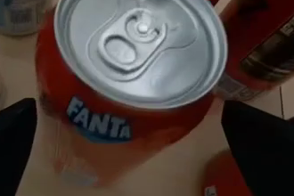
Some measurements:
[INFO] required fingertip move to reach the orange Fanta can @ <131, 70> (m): left by 0.003, up by 0.026, back by 0.022
